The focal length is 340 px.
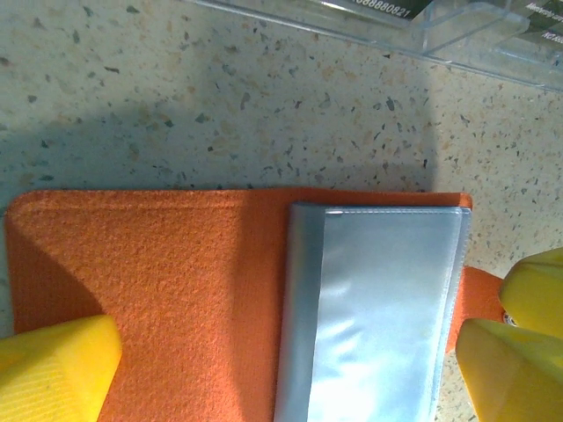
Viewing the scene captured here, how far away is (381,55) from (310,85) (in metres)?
0.029

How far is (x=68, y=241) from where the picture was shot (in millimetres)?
86

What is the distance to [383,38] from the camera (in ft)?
0.375

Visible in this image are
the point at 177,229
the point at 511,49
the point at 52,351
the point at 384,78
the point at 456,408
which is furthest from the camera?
the point at 456,408

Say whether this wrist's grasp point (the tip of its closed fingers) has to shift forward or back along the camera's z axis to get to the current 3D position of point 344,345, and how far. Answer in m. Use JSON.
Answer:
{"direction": "forward", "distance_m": 0.020}

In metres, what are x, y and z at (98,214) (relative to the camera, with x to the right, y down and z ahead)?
(-0.047, 0.001, 0.088)

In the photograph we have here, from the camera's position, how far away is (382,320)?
4.57 inches

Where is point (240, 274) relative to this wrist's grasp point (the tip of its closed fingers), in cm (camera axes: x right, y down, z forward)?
(-1.4, -1.4, 1.5)

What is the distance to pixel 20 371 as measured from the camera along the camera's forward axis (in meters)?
0.062

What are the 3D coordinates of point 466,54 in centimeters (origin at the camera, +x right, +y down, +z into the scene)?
(7.2, -6.1, 13.2)

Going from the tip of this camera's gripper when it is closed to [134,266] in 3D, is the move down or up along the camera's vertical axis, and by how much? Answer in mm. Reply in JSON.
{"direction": "up", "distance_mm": 19}

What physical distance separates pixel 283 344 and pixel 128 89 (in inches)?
3.57

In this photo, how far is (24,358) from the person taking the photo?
0.067 meters

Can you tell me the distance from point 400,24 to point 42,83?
0.357 ft

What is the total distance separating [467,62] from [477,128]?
0.027 metres

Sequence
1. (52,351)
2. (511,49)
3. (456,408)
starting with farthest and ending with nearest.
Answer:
(456,408) > (511,49) > (52,351)

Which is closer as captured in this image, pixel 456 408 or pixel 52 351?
pixel 52 351

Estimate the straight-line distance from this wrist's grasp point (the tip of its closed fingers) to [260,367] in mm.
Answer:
34

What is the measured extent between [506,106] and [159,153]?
0.146 metres

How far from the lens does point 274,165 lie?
107 millimetres

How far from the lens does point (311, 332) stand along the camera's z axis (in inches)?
4.29

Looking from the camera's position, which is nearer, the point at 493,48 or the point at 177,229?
the point at 177,229

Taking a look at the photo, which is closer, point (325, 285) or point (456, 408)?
point (325, 285)

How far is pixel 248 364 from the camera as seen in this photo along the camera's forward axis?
11.6 cm

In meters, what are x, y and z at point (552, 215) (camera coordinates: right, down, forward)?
(0.148, 0.003, 0.184)

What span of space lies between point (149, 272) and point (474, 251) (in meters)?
0.144

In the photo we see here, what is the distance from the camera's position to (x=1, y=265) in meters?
0.082
